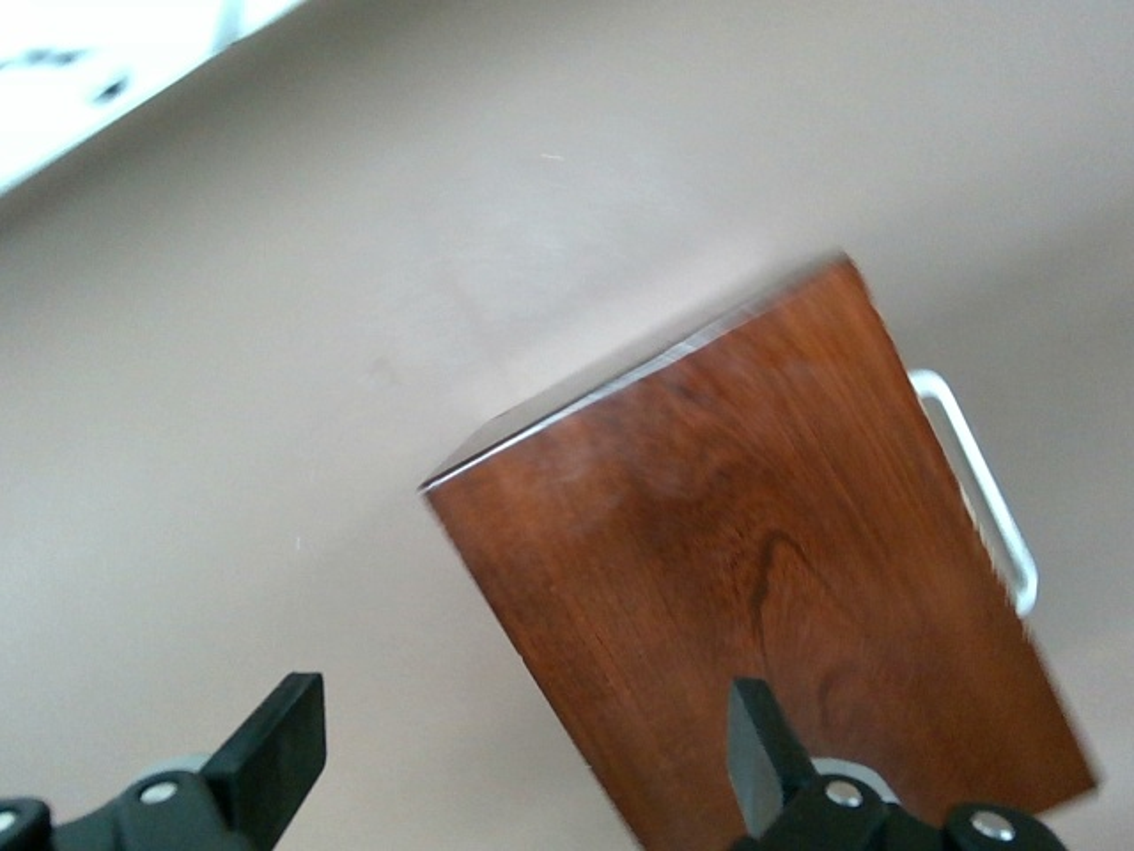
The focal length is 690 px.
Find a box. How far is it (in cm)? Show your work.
Location: (762, 566)
Edge pixels: (561, 725), (972, 519)
Size in pixels = √((972 − 561)² + (725 − 519)²) = 460 px
Actual size ≈ 25.4 cm
Distance = focal length × actual size / size in pixels = 690 × 25.4 / 460 = 38.1 cm
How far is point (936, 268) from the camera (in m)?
0.540
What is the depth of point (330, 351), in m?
0.576
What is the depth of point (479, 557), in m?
0.380
